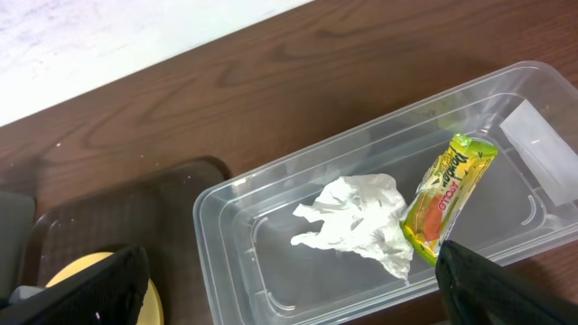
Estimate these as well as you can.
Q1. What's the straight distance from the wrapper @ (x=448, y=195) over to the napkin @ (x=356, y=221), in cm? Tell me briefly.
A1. Looks like 9.2 cm.

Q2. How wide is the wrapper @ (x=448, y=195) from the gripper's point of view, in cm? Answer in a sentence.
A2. I'd put it at 4.5 cm.

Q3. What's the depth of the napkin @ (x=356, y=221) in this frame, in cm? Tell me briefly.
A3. Roughly 29.0 cm.

